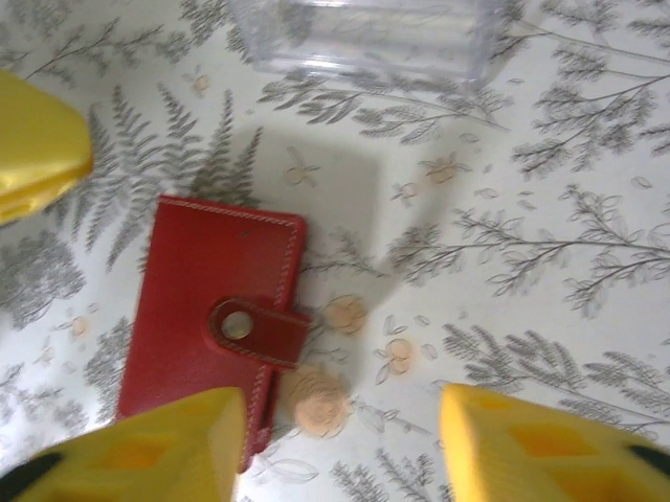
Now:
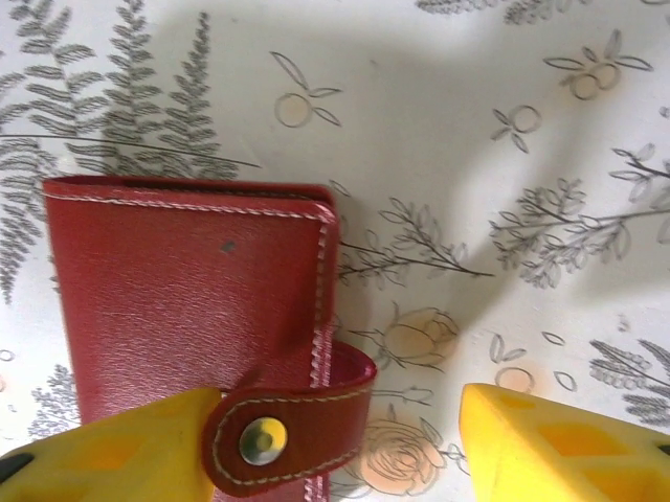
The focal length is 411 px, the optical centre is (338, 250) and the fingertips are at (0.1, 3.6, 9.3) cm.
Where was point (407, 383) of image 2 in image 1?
[334, 346]
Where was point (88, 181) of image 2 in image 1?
[181, 198]
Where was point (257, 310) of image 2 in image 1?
[251, 268]
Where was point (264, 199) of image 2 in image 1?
[266, 212]
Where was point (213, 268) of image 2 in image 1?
[234, 243]
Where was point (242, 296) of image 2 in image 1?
[245, 259]
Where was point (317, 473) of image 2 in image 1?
[261, 362]
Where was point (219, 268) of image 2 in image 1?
[237, 243]
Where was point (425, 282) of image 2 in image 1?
[351, 278]
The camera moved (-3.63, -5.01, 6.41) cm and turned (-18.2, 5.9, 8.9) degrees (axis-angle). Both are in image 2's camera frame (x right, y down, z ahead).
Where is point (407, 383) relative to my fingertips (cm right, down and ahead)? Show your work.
Same point in image 1: (334, 346)
Lens distortion: small
With the camera's turn undone = (334, 346) rotated by (18.2, -5.9, -8.9) degrees = (296, 217)
Disparity in y = 217 - 383 = -166 px
Pixels from centre = 217 - 250 = -33 px
Depth = (focal length * move down - pixels from centre * move ahead) / disparity = (411 * (-5.01) - (-33) * 6.41) / (-166) = (-2059.11 - (-211.53)) / (-166) = -1847.58 / (-166) = 11.1 cm
Right of the camera = (x - centre x) * depth / focal length = (407 - 338) * 11.1 / 411 = 1.9 cm
Down from the camera = (y - centre y) * depth / focal length = (383 - 250) * 11.1 / 411 = 3.6 cm
Offset = (right, down, depth) - fingertips = (1.9, 3.6, 11.1) - (0.1, 3.6, 9.3) = (1.8, 0.0, 1.8) cm
Between the fingers? no
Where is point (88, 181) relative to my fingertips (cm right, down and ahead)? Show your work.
Same point in image 1: (181, 198)
Lens distortion: small
With the camera's turn undone = (181, 198) rotated by (18.2, -5.9, -8.9) degrees = (95, 82)
Disparity in y = 82 - 181 = -99 px
Pixels from centre = 82 - 250 = -168 px
Depth = (focal length * move down - pixels from centre * move ahead) / disparity = (411 * (-5.01) - (-168) * 6.41) / (-99) = (-2059.11 - (-1076.88)) / (-99) = -982.23 / (-99) = 9.9 cm
Right of the camera = (x - centre x) * depth / focal length = (88 - 338) * 9.9 / 411 = -6.0 cm
Down from the camera = (y - centre y) * depth / focal length = (181 - 250) * 9.9 / 411 = -1.7 cm
Offset = (right, down, depth) - fingertips = (-6.0, -1.7, 9.9) - (0.1, 3.6, 9.3) = (-6.1, -5.3, 0.6) cm
Between the fingers? no
